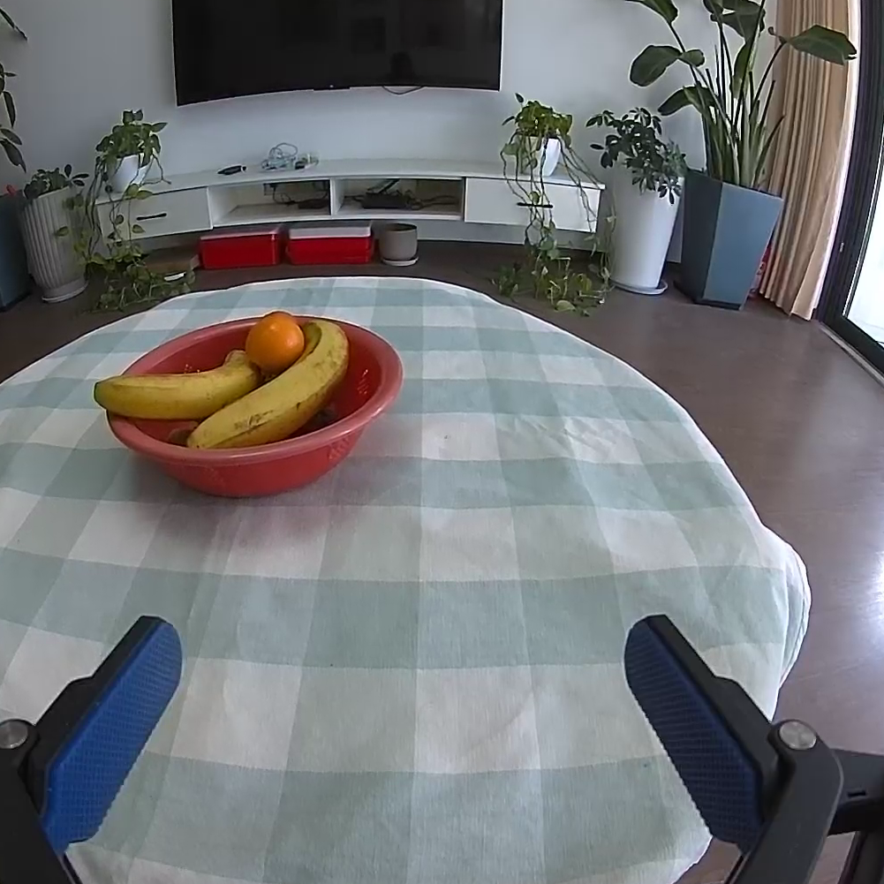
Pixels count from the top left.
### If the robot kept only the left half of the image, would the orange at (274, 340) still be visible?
Yes

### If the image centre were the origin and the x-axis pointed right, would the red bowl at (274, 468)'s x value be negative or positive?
Negative

